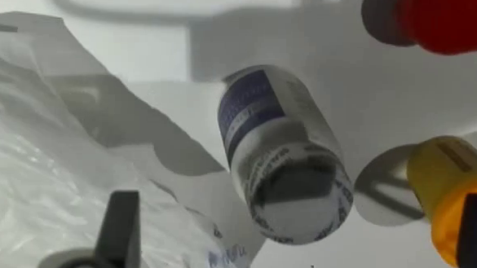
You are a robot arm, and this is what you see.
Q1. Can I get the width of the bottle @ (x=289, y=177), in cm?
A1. roughly 4.4 cm

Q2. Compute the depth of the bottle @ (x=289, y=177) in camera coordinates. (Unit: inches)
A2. roughly 8.8 in

